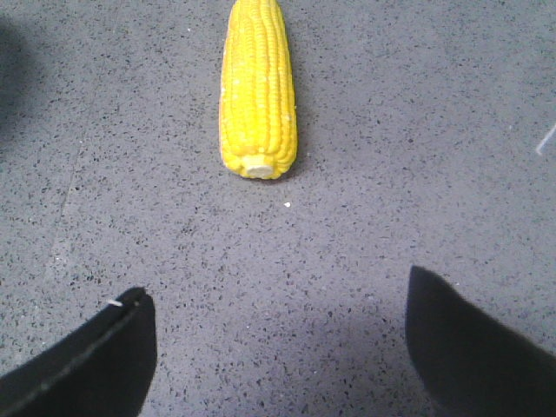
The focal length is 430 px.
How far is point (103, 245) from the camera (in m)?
0.273
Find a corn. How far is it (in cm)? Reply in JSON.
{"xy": [257, 99], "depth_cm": 27.2}
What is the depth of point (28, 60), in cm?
34.8
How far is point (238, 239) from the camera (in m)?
0.274
